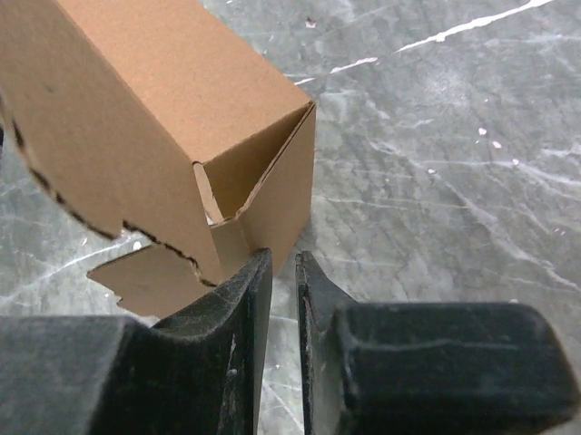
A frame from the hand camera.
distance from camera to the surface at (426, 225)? 0.193 metres.
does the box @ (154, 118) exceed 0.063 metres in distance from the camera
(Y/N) Y.
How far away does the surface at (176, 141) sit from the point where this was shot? 0.120 metres.
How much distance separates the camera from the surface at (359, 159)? 0.213 metres.
